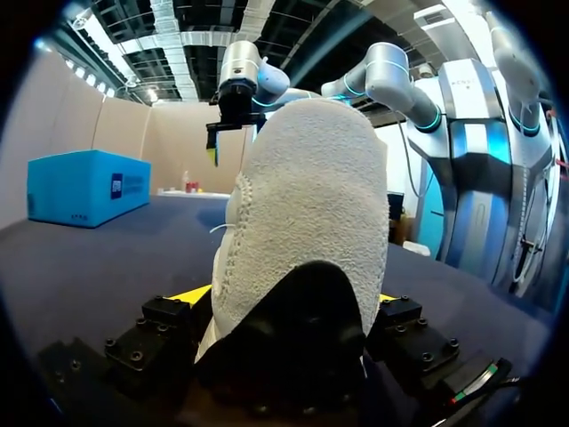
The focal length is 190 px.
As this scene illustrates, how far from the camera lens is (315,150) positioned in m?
0.064

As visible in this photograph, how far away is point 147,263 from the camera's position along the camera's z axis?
0.164m

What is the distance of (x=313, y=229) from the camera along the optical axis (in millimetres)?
60

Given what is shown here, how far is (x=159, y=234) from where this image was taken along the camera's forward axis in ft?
0.872

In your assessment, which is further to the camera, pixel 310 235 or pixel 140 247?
pixel 140 247

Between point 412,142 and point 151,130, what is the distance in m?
2.650

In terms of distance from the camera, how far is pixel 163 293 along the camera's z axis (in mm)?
126

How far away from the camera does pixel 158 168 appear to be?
6.235 ft

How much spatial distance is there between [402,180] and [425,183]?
600 millimetres

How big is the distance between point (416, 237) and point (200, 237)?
264.3cm

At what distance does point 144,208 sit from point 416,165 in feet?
9.717

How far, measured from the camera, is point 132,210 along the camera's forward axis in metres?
0.393

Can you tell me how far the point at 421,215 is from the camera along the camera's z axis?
1.998 m

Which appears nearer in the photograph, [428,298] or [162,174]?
[428,298]

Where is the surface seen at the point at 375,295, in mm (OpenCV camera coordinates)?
(35, 29, 60)

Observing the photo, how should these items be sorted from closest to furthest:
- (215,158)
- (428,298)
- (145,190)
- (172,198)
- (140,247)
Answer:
(428,298) < (140,247) < (215,158) < (145,190) < (172,198)

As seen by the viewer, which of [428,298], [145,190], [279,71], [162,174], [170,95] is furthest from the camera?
[170,95]

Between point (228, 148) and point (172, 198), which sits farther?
point (228, 148)

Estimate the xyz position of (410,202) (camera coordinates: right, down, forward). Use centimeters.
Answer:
(189.0, -22.7, 233.1)

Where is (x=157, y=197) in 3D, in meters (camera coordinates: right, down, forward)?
(-0.557, -0.088, 0.701)

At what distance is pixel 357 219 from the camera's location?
61 millimetres

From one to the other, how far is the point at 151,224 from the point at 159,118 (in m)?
2.372
